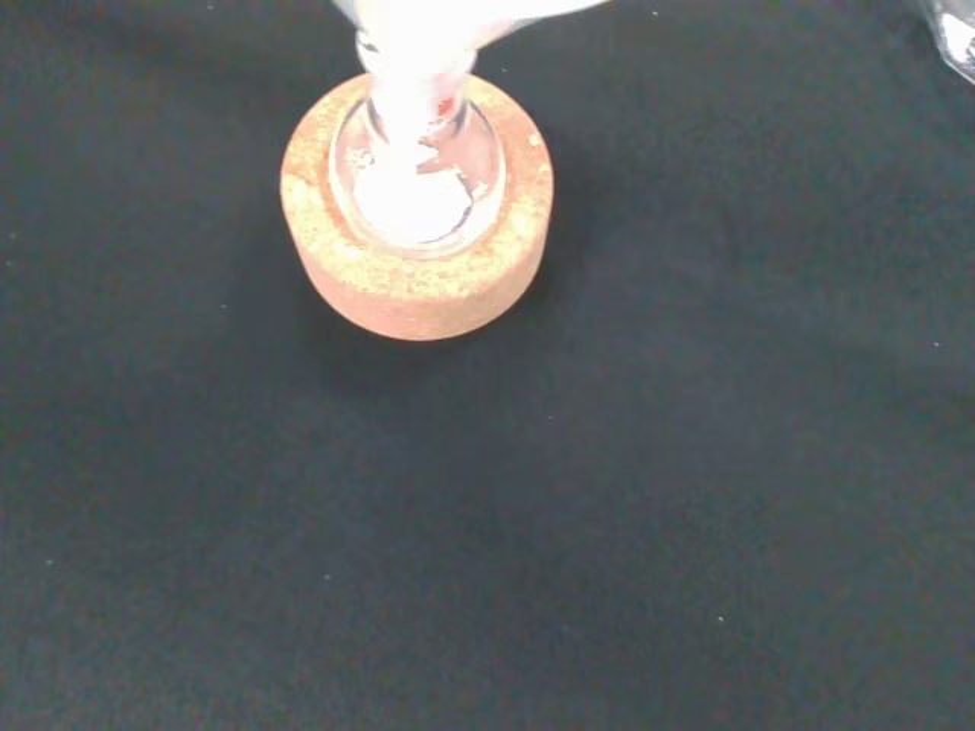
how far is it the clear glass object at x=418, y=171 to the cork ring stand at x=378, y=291 about 3.6 centimetres
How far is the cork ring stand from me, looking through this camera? about 26.1 centimetres
